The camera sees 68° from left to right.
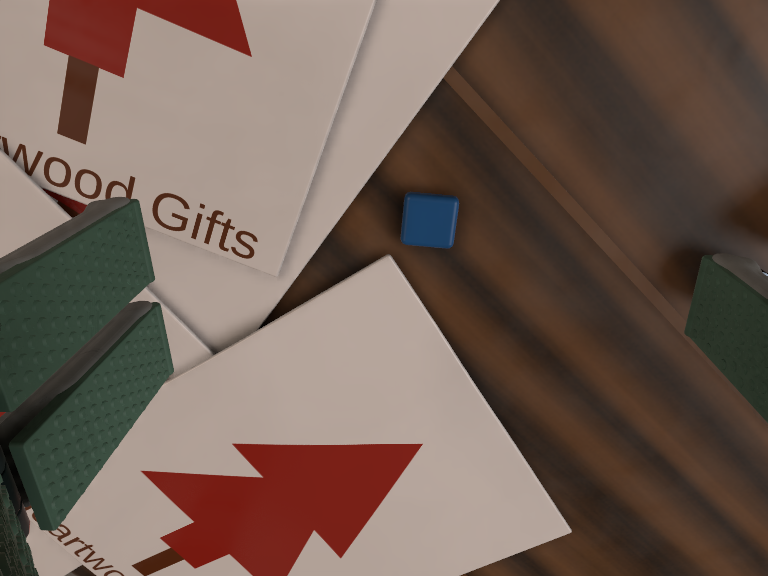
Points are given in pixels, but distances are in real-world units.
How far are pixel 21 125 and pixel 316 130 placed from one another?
5.39 inches

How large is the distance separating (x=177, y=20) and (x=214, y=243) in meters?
0.100

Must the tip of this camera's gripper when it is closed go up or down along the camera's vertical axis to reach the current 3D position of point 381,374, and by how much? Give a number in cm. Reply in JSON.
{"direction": "down", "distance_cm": 4.6}

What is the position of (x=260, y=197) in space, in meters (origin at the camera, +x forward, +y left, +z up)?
(0.271, 0.059, 0.043)

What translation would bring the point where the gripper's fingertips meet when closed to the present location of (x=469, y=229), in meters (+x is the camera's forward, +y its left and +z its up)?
(0.103, -0.031, 0.030)

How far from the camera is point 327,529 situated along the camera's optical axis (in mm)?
363

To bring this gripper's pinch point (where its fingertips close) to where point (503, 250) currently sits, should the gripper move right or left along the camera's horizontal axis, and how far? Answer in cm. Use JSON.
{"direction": "right", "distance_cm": 4.9}

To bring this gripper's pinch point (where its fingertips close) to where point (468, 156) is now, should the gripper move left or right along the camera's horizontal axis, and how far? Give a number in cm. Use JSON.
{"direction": "right", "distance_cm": 2.8}

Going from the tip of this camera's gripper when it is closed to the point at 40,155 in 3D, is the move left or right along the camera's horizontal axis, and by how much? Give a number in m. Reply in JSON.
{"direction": "left", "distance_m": 0.172}

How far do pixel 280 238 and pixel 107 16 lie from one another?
11.9 centimetres

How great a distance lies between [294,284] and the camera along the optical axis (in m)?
0.296

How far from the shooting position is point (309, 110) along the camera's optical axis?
25.3 centimetres

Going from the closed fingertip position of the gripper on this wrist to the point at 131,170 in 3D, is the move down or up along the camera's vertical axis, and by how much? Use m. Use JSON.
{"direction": "up", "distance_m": 0.057}

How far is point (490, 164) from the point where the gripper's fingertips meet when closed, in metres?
0.114

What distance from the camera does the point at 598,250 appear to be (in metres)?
0.280

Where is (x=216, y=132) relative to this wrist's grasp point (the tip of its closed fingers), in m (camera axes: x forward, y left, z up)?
(0.083, 0.087, 0.072)

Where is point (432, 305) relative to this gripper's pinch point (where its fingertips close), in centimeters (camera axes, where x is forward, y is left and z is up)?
(12.2, -1.5, -0.8)

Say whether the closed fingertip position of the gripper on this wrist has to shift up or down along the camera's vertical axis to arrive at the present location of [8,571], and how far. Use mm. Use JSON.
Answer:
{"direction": "down", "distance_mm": 29}

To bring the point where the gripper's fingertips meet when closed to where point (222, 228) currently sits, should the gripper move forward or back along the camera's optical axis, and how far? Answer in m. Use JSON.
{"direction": "forward", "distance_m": 0.103}

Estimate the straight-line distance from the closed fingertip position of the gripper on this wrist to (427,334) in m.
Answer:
0.128
